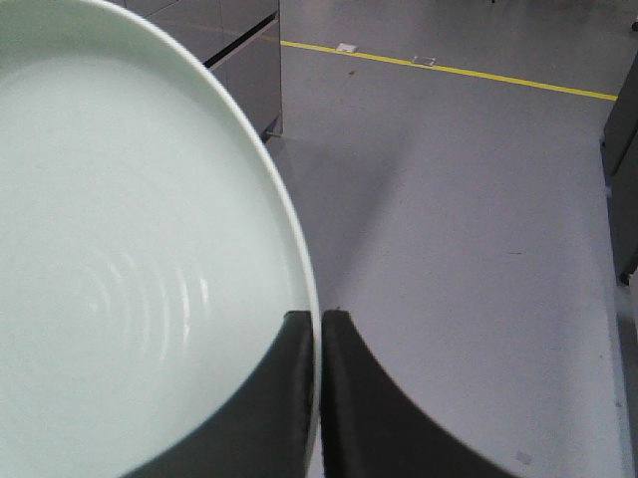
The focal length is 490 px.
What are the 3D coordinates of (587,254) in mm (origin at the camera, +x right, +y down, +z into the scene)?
(866, 101, 1588)

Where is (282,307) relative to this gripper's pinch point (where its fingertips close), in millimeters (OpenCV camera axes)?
(-10, -6, 17)

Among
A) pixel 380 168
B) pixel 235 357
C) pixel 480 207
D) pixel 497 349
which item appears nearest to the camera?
pixel 235 357

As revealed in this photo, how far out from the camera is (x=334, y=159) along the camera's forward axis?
1.96 metres

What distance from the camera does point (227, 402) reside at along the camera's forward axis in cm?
7.7

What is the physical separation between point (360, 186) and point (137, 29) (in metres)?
1.72

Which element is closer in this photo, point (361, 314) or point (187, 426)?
point (187, 426)

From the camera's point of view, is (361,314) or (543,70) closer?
(361,314)

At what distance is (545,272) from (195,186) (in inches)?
61.72

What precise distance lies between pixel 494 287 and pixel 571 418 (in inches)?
16.38

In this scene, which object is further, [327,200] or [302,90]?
[302,90]

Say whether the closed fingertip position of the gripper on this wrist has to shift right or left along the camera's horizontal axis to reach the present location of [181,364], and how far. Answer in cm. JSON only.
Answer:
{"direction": "left", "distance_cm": 4.0}

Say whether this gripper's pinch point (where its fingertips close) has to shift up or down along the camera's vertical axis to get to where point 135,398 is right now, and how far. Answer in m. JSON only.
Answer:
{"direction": "down", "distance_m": 0.022}

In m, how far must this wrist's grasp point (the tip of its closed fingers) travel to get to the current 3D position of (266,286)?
0.03

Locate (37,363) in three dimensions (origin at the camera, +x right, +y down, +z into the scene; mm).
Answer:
(-86, 43, 152)

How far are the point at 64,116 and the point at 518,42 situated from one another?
10.978ft

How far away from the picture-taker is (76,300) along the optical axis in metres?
0.15

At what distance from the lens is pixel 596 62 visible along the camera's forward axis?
2.82 meters

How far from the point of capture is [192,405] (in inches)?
5.63

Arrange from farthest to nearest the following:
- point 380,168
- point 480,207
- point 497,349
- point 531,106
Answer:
point 531,106
point 380,168
point 480,207
point 497,349

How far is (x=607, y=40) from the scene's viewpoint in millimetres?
3096

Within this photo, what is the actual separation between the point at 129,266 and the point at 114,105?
49 millimetres

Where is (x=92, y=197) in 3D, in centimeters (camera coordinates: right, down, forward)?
(-7.0, -0.8, 15.3)

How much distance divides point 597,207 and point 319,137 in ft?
3.57

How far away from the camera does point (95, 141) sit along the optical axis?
0.497 ft

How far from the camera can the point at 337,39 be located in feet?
9.81

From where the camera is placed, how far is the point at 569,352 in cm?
129.5
